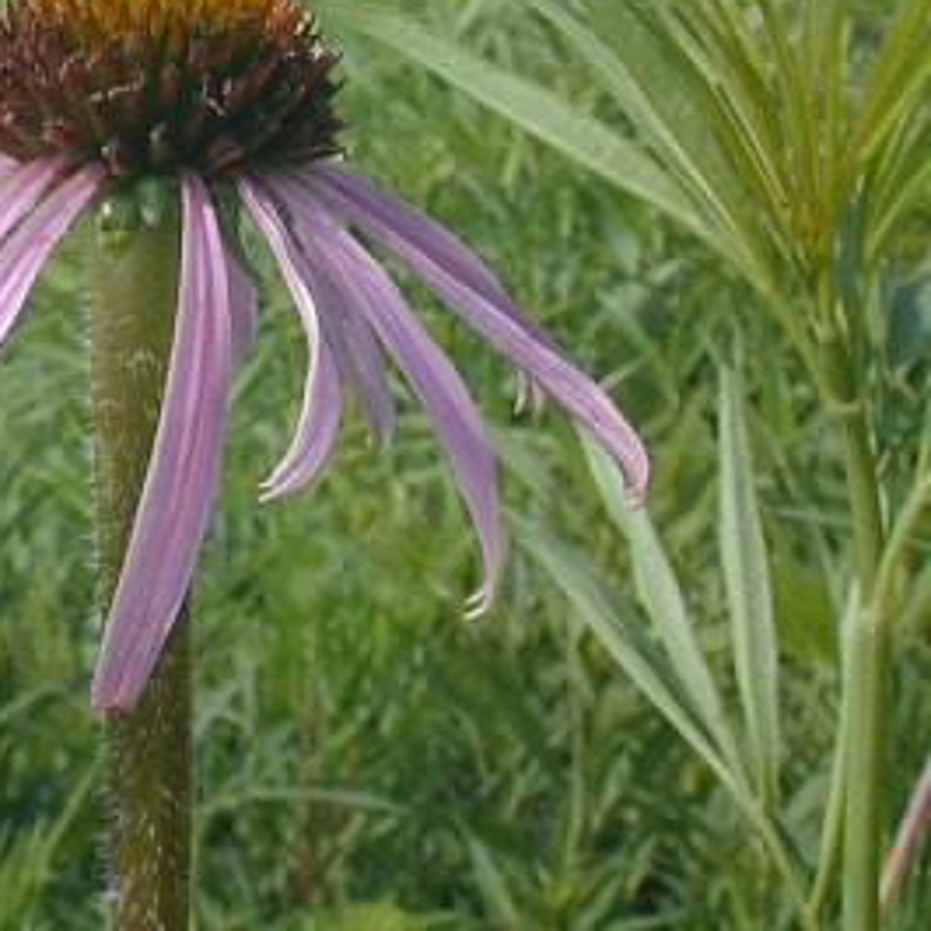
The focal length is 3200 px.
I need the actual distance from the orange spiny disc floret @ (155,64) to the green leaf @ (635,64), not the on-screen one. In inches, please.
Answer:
Approx. 1.8 inches
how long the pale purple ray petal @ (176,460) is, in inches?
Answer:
Approx. 1.6 inches
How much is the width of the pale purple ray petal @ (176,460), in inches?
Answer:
Approx. 0.2 inches
